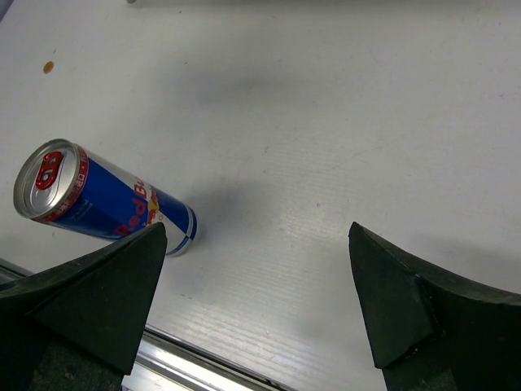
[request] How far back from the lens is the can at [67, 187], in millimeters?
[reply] I'd say 183 mm.
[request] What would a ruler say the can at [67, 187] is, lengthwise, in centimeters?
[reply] About 13.7 cm, I think.
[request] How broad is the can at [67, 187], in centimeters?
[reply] I'd say 4.8 cm.
